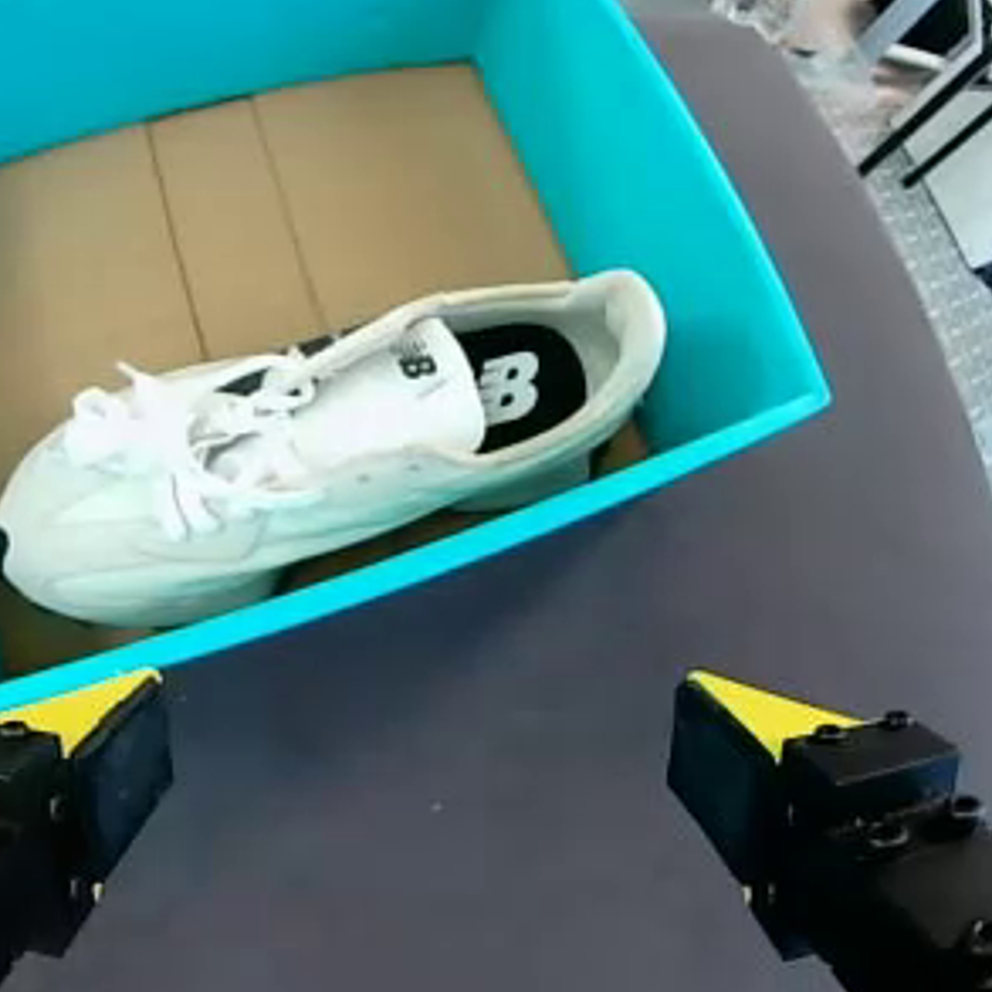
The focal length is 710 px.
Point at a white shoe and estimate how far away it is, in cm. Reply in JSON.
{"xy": [160, 509], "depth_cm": 24.5}
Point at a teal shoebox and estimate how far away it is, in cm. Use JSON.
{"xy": [93, 42], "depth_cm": 29.5}
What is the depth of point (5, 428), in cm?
31.4
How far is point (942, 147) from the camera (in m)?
1.508
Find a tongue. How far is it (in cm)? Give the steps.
Position in the image: (401, 397)
Endpoints: (310, 466), (469, 370)
Apparent span = √((469 - 310)² + (466 - 370)²) = 186 px
Physical span ≈ 6.6 cm
Distance from the camera = focal length · physical span / apparent span = 710 · 6.6 / 186 = 25.2 cm
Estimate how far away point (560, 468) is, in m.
0.295
